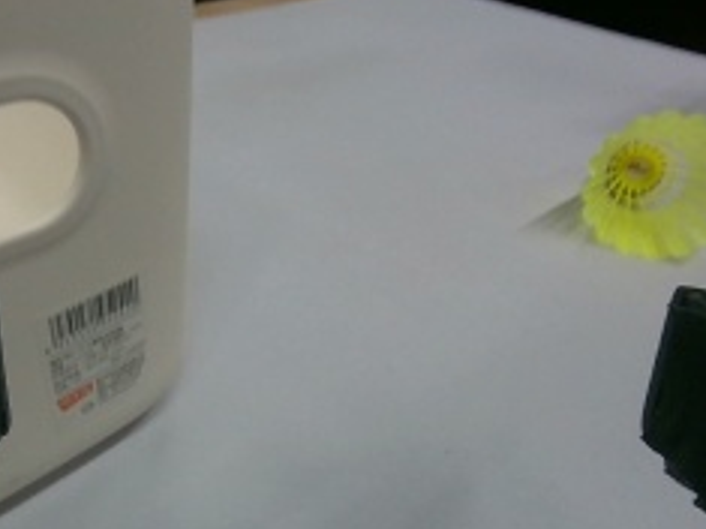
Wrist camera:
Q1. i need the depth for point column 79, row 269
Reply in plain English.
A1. Point column 79, row 269 lies at roughly 14.7 centimetres from the camera.

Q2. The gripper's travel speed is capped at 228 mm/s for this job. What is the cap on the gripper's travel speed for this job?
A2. The gripper's travel speed is capped at 228 mm/s.

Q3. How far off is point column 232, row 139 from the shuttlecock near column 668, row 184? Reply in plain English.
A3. From the shuttlecock near column 668, row 184 to point column 232, row 139 it is 21.0 centimetres.

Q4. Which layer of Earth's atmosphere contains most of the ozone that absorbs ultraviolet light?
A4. Most of that ozone is found in the stratosphere.

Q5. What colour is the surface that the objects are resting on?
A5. The surface is a pale greyish white.

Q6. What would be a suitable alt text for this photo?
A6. A bright yellow shuttlecock and a whitish plastic container with a barcode label sit on a pale surface, with dark gripper parts at the edges.

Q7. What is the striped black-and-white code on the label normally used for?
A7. Scanning to identify a product

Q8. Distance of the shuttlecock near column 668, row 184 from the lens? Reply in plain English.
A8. The camera is separated from the shuttlecock near column 668, row 184 by 31.3 centimetres.

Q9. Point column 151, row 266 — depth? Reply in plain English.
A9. The distance from the camera to point column 151, row 266 is 16.6 centimetres.

